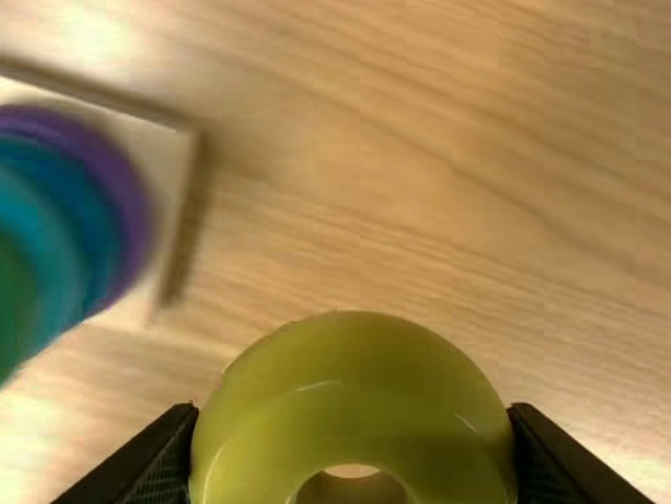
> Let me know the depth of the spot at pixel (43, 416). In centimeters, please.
26.6
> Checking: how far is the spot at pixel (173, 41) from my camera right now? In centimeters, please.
19.9
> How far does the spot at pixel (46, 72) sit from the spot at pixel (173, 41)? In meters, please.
0.049
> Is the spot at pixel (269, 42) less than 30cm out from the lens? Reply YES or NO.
YES
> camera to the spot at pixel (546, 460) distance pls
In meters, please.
0.073
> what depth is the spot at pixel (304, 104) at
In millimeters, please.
207
